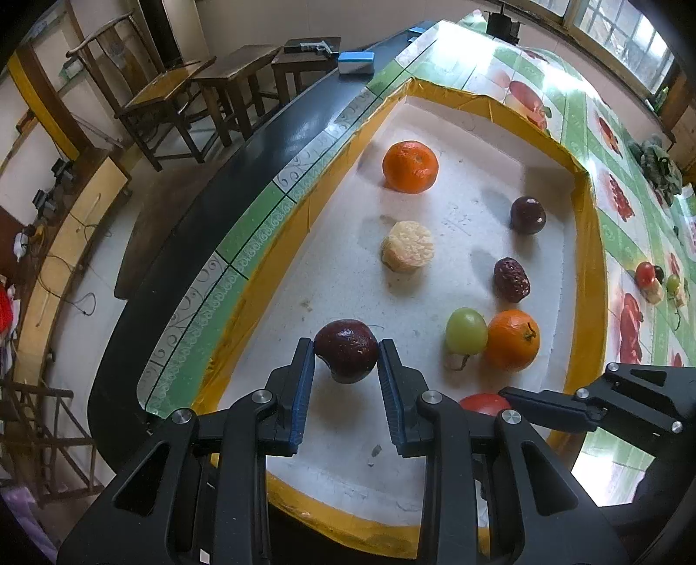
* **the wrinkled red date at [512, 279] depth estimate:** 144 mm
* **the red cherry tomato at [485, 402] / the dark purple fruit at [346, 357] distance:** 70 mm
* **the pale peeled fruit at [408, 246] observed depth:** 149 mm
* **viewer distance to the red cherry tomato at [485, 402]:** 104 mm
* **camera-to-dark purple fruit at [346, 357] distance:** 111 mm
* **nearest pick (the dark round fruit at [527, 214], the spot at pixel [538, 332]):** the spot at pixel [538, 332]
* **the spot at pixel [173, 94] compared to the green grape at [466, 331], nearer:** the green grape at [466, 331]
* **farther object (the spot at pixel [332, 115] | the spot at pixel [371, 387]):** the spot at pixel [332, 115]
